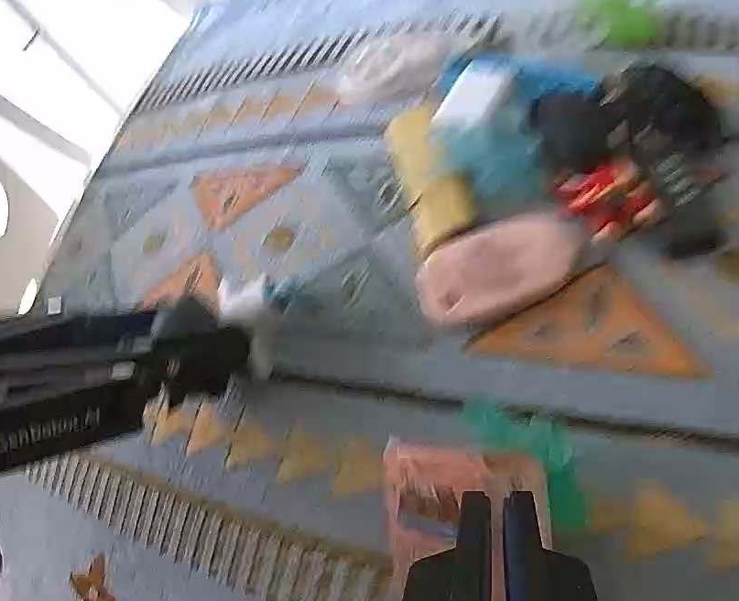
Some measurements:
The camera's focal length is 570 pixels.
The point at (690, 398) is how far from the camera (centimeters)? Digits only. 15
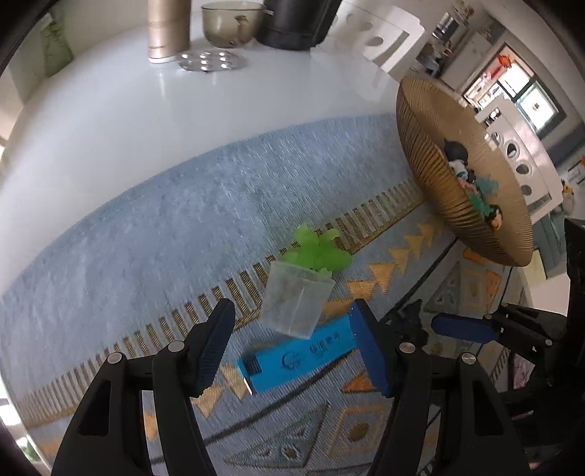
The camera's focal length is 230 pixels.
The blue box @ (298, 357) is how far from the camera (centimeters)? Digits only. 12
